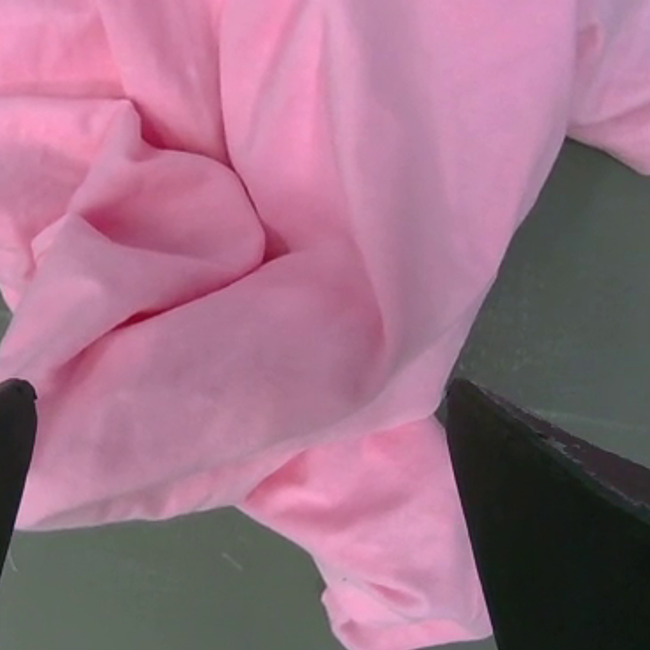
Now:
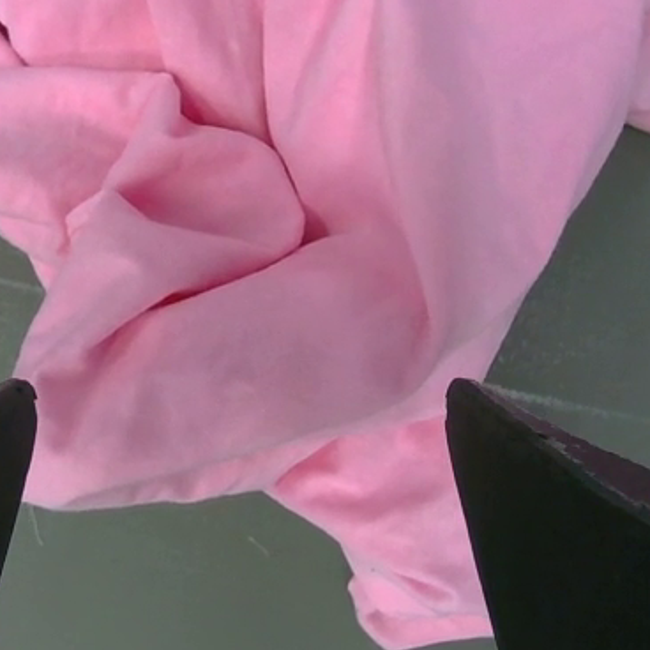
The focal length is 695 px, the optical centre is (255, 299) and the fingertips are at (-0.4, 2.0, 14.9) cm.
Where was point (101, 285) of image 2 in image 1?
[67, 307]
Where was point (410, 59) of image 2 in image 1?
[358, 81]
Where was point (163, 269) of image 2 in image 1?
[127, 289]
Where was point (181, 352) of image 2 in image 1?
[146, 370]
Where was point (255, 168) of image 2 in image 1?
[215, 190]
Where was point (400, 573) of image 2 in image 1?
[370, 581]
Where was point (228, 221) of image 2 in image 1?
[190, 242]
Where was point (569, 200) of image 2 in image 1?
[515, 211]
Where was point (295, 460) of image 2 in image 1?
[265, 473]
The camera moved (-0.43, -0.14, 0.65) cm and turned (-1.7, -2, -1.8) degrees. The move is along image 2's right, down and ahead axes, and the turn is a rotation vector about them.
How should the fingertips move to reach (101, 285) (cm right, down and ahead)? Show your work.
Same point in image 1: (67, 307)
Lens distortion: small
With the camera's turn undone = (67, 307) rotated by (1.7, 2, 1.8) degrees = (93, 281)
Disparity in x = 93 - 101 = -8 px, too small to triangulate
Estimated depth ≈ 21.1 cm
Right of the camera = (x - centre x) · depth / focal length = (101 - 255) · 21.1 / 695 = -4.7 cm
Down from the camera = (y - centre y) · depth / focal length = (285 - 299) · 21.1 / 695 = -0.4 cm
From the fingertips = (right, down, depth) - fingertips = (-4.7, -0.4, 21.1) - (-0.4, 2.0, 14.9) = (-4.3, -2.4, 6.2) cm
Is that point where the fingertips would close? no
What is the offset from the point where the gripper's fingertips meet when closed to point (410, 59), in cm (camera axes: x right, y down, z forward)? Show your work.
Same point in image 1: (358, 81)
Lens distortion: small
With the camera's turn undone = (358, 81) rotated by (1.7, 2, 1.8) degrees = (391, 61)
Disparity in x = 391 - 410 = -19 px
Pixels from centre = 391 - 255 = 136 px
Depth = (focal length · move right - pixels from centre · move ahead) / disparity = (695 · (-0.43) - 136 · 0.65) / (-19) = (-298.85 - 88.4) / (-19) = -387.25 / (-19) = 20.4 cm
Right of the camera = (x - centre x) · depth / focal length = (410 - 255) · 20.4 / 695 = 4.5 cm
Down from the camera = (y - centre y) · depth / focal length = (59 - 299) · 20.4 / 695 = -7.0 cm
From the fingertips = (right, down, depth) - fingertips = (4.5, -7.0, 20.4) - (-0.4, 2.0, 14.9) = (4.9, -9.0, 5.5) cm
Is that point where the fingertips would close? no
